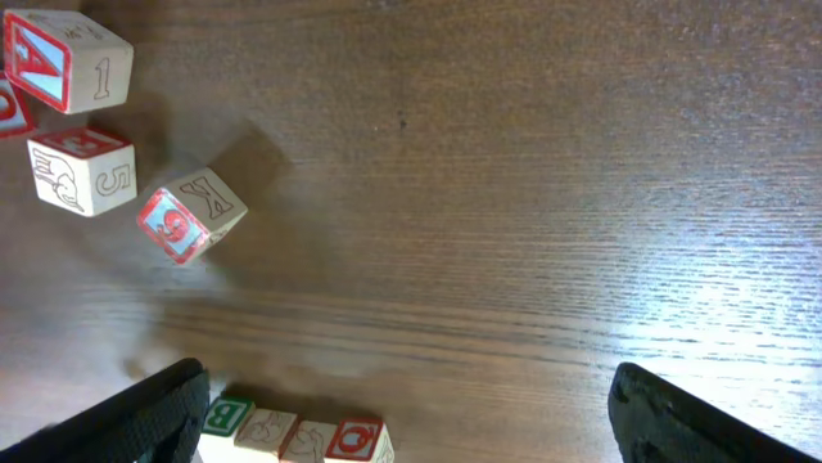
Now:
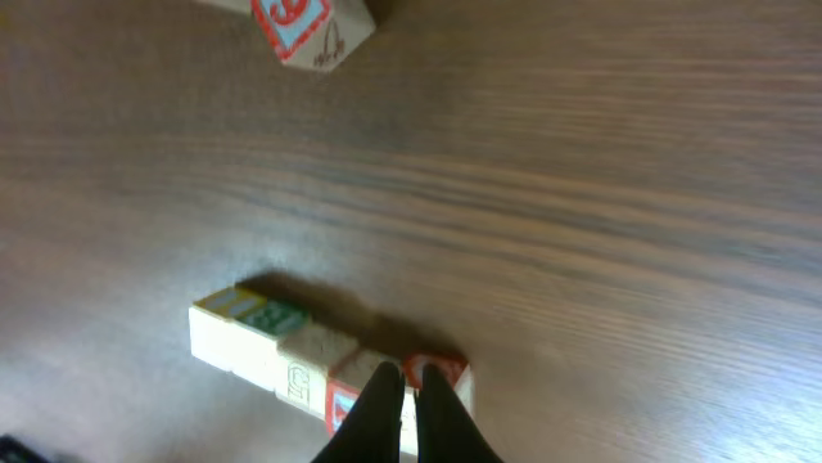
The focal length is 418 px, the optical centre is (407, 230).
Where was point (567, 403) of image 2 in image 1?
[451, 435]
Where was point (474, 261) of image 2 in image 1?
[367, 358]
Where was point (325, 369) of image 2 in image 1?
[274, 453]
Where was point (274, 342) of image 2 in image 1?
[231, 439]
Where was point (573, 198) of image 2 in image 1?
[423, 317]
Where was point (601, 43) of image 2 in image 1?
[416, 222]
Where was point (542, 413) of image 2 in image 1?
[438, 443]
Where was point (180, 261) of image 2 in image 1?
[131, 374]
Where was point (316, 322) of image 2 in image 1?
[259, 407]
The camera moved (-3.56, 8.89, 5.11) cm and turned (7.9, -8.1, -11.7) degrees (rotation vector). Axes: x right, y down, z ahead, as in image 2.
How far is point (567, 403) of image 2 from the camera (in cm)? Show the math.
Match in image 1: (451, 435)
Lens distortion: small
With the camera's turn undone = (451, 435) rotated by (-7.9, 8.1, 11.7) degrees = (464, 529)
Disparity in y = 529 - 403 = 126 px
Pixels from centre = 529 - 230 = 299 px
Depth = (focal length × move down - pixels from centre × move ahead) / disparity = (418 × 8.89 - 299 × 5.11) / 126 = (3716.02 - 1527.89) / 126 = 2188.13 / 126 = 17.4 cm
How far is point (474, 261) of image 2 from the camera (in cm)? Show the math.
Match in image 1: (367, 358)
Lens distortion: small
With the camera's turn undone = (367, 358) rotated by (-7.9, 8.1, 11.7) degrees = (393, 417)
Disparity in y = 417 - 261 = 156 px
Pixels from centre = 417 - 230 = 187 px
Depth = (focal length × move down - pixels from centre × move ahead) / disparity = (418 × 8.89 - 187 × 5.11) / 156 = (3716.02 - 955.57) / 156 = 2760.45 / 156 = 17.7 cm
